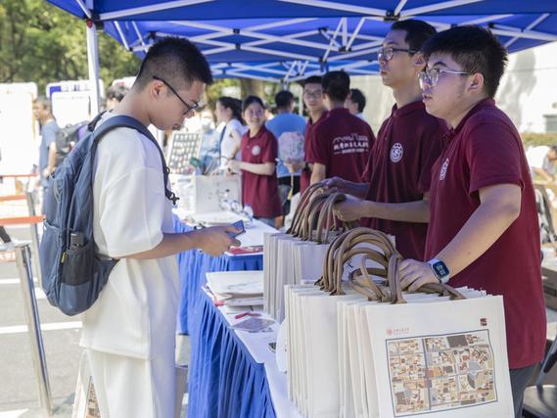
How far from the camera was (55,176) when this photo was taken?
2.05 meters

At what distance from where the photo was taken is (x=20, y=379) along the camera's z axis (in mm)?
4445

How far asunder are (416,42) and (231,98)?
508 centimetres

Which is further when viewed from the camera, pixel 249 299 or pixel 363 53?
pixel 363 53

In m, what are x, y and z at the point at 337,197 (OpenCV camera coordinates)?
(0.19, -0.04, 2.15)

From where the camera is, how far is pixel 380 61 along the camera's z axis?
9.12 feet

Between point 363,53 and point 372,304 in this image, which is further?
point 363,53

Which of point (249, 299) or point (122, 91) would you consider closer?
point (249, 299)

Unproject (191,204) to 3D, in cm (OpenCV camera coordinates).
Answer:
(-75, -4, 565)

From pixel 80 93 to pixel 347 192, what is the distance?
34.2 ft

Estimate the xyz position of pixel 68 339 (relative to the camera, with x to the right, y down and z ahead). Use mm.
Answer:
(-1693, 1047, 5270)

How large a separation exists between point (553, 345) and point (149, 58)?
2090mm

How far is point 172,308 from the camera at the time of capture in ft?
7.00

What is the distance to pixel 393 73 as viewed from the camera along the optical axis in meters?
2.77

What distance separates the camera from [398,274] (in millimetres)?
1505

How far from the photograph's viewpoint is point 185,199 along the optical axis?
18.9 feet

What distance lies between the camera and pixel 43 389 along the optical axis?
3801mm

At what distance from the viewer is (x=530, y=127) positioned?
749 inches

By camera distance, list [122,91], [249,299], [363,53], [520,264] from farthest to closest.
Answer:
1. [363,53]
2. [122,91]
3. [249,299]
4. [520,264]

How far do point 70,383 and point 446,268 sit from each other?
11.2 feet

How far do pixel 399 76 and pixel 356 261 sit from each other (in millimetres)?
1058

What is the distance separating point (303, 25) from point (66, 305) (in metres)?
5.67

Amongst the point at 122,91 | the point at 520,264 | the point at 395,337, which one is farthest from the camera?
the point at 122,91
